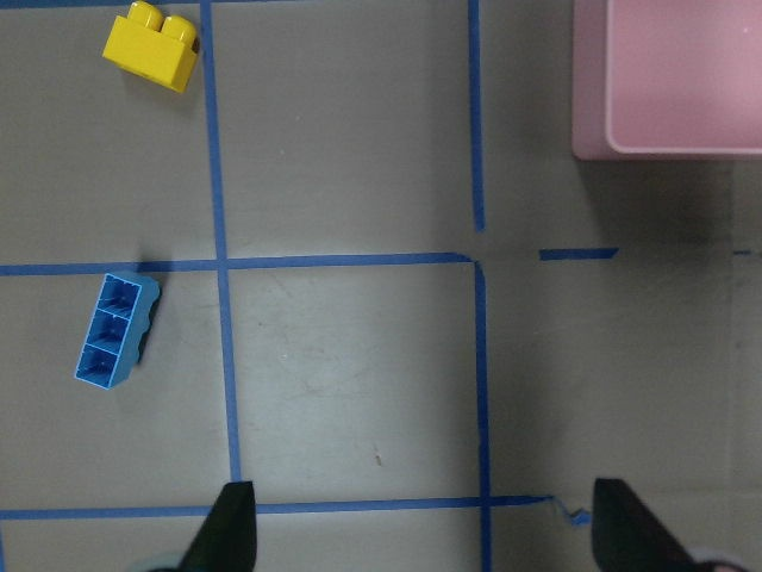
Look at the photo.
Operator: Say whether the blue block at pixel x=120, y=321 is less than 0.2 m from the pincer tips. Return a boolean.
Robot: false
